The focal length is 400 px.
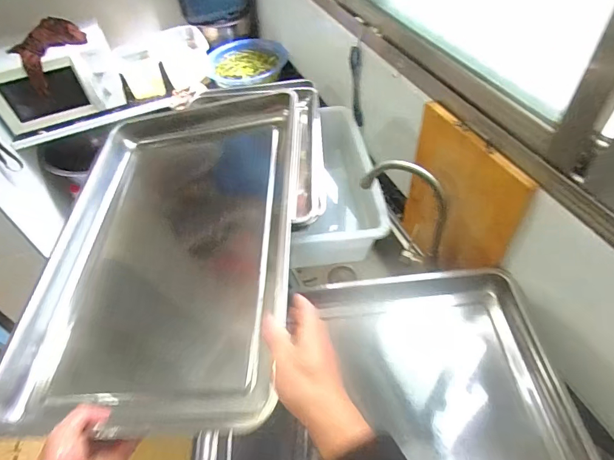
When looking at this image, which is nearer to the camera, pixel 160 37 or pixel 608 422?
pixel 608 422

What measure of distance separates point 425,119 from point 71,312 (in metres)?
0.704

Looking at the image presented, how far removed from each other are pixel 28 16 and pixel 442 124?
1152 mm

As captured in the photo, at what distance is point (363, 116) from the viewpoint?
1075mm

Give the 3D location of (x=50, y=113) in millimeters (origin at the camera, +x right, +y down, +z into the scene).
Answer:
(-812, -369, 1239)

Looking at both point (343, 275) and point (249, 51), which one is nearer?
point (343, 275)

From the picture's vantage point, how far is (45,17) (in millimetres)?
1102

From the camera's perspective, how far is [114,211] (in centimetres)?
69.3

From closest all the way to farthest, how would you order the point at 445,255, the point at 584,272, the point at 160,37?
the point at 584,272 < the point at 445,255 < the point at 160,37

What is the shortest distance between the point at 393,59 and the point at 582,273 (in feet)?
1.754

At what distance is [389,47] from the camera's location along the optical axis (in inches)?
33.76

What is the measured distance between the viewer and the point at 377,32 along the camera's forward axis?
0.868 metres

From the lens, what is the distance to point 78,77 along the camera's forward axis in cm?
117.3

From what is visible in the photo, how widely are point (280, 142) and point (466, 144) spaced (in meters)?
0.326

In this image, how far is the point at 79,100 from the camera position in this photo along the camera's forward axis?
1.241 metres

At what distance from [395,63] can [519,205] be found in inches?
15.47

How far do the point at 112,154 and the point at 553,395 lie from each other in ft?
2.804

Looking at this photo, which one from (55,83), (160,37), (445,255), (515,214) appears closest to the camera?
(515,214)

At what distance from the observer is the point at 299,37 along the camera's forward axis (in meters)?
1.240

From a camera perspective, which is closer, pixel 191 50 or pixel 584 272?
pixel 584 272

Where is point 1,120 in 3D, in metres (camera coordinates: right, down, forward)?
(-0.893, -0.320, 1.140)

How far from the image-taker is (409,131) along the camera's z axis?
911 mm

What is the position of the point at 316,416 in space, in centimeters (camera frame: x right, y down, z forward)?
(0.8, 15.5, 33.6)
